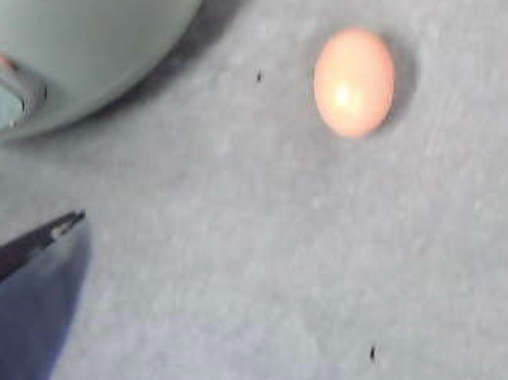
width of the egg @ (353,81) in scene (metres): 0.04
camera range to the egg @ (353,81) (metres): 0.37
